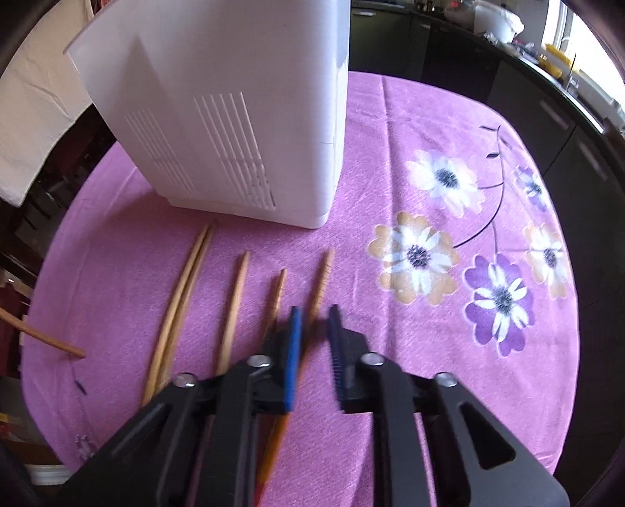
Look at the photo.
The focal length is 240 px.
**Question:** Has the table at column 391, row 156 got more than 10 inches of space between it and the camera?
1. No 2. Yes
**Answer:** 1. No

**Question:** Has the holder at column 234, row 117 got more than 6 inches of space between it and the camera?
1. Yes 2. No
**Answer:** 2. No

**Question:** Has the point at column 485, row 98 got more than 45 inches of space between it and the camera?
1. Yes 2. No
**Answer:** 2. No

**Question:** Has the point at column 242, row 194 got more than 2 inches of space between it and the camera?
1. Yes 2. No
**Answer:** 1. Yes

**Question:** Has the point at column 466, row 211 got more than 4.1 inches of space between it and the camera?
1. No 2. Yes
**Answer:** 2. Yes

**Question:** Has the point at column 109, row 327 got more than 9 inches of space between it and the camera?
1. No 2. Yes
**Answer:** 1. No

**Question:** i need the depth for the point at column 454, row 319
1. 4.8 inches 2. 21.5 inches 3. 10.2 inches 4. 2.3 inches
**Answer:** 1. 4.8 inches

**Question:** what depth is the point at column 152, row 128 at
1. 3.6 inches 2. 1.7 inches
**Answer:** 1. 3.6 inches

